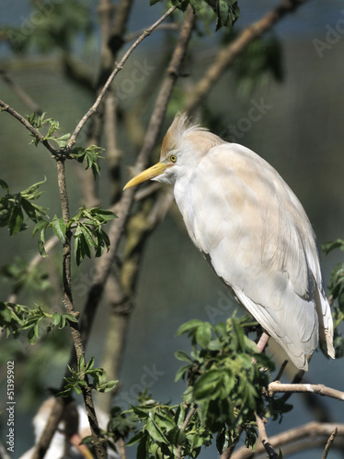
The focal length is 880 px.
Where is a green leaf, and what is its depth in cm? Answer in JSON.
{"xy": [16, 220], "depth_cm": 107.2}
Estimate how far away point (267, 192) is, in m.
1.344
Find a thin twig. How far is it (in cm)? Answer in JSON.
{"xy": [114, 74], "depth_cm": 103.6}
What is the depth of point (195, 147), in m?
1.434
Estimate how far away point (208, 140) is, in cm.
143.3
